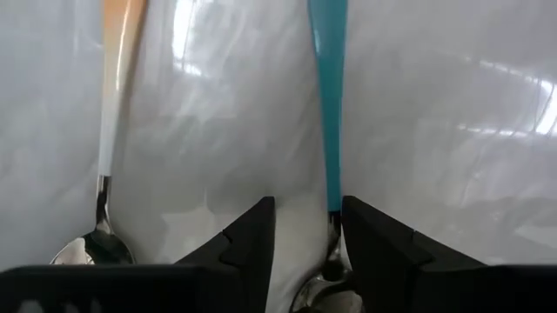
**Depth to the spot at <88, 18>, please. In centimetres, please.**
8.8 cm

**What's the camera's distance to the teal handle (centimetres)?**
9.8 cm

